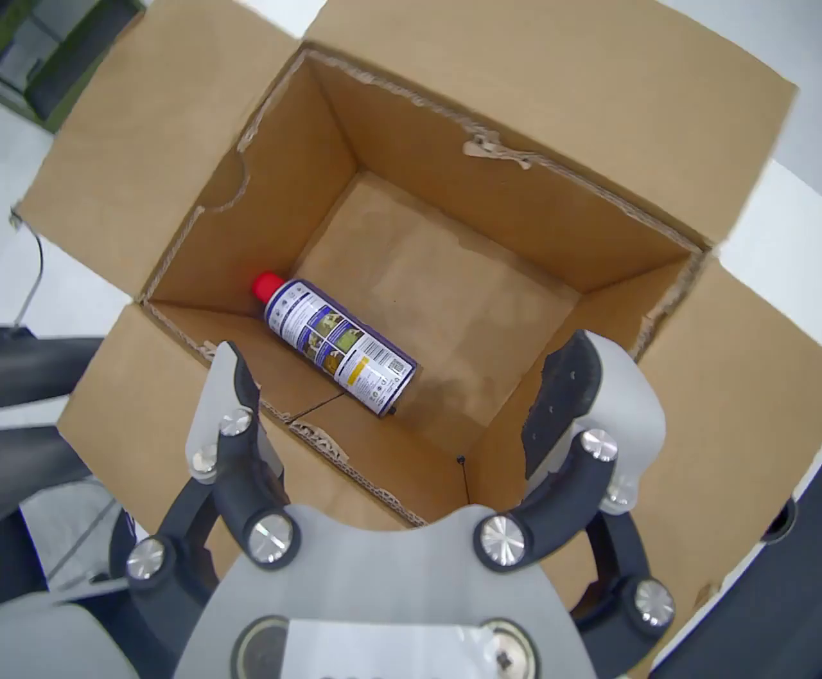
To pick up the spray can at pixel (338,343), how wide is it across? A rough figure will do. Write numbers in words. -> Six centimetres.
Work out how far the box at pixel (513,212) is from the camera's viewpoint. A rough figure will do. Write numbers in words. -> Twenty-five centimetres.
